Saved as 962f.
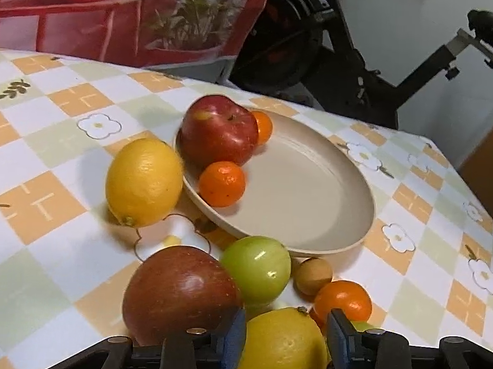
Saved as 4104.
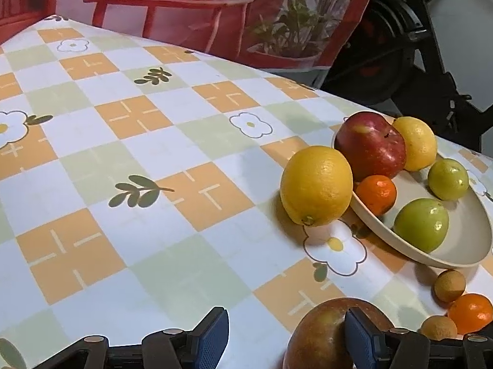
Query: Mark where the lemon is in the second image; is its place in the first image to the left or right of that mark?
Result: left
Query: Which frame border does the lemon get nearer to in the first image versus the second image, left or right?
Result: left
